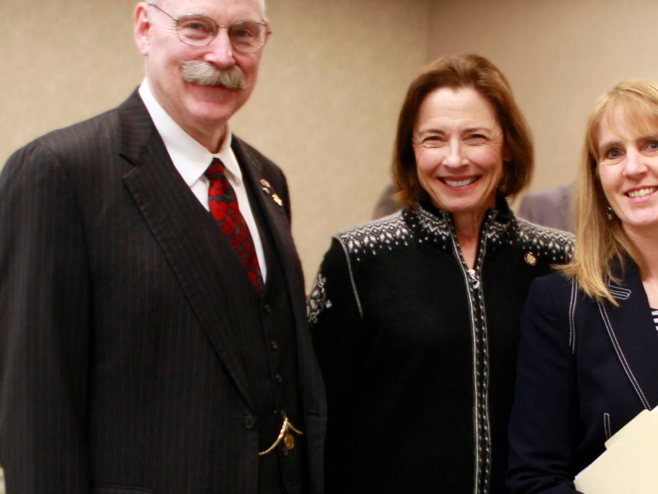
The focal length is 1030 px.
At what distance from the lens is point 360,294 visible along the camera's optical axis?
190cm

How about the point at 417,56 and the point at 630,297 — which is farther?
the point at 417,56

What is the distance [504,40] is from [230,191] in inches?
222

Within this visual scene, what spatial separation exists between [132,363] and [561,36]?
5.65m

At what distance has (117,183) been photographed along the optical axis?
161cm

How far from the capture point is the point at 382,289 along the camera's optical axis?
1896mm

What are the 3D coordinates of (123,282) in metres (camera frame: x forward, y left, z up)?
(1.57, 0.30, -0.05)

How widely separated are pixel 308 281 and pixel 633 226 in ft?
17.1

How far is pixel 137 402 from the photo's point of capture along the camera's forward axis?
1.58 meters

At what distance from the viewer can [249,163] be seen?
1.89 m

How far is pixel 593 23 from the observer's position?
6.49 meters

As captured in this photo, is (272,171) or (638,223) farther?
(272,171)

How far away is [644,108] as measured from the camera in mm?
1701

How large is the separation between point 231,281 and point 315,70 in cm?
526

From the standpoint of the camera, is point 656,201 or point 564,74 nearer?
point 656,201

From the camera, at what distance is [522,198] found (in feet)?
16.5

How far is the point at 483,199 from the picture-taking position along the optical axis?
1.97 metres

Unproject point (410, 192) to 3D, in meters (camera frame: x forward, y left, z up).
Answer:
(2.03, -0.16, 0.11)

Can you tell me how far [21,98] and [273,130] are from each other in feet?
5.26

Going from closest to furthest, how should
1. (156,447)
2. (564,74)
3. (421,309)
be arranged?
(156,447), (421,309), (564,74)

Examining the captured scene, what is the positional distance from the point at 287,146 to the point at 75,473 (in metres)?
5.26

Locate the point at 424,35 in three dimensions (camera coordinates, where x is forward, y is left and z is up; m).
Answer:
(7.50, -0.69, 1.54)

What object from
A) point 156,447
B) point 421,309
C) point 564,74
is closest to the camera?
point 156,447
